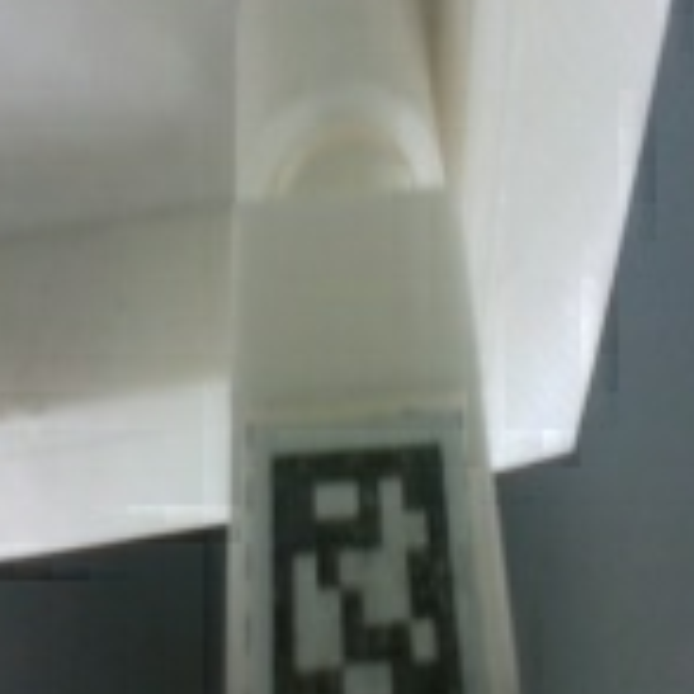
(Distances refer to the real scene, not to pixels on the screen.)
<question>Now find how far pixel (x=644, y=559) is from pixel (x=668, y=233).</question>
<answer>89 mm</answer>
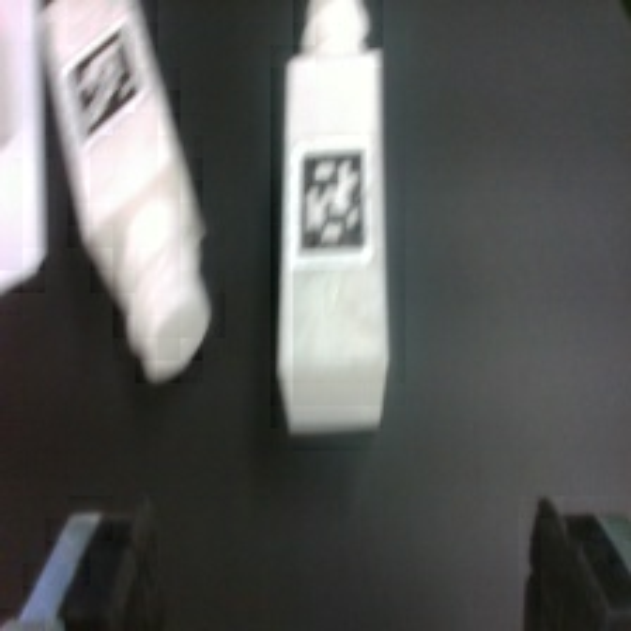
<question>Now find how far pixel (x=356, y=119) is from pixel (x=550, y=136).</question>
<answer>82 mm</answer>
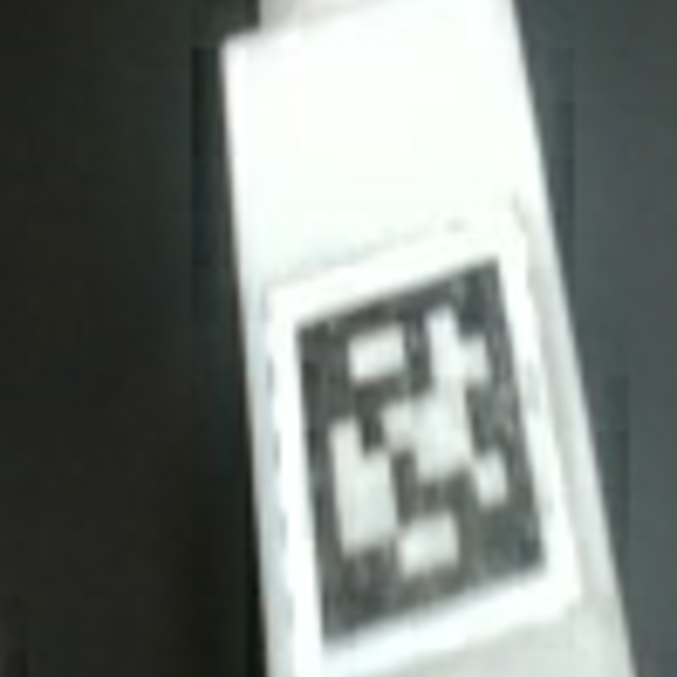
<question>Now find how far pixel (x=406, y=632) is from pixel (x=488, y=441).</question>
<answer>13 mm</answer>
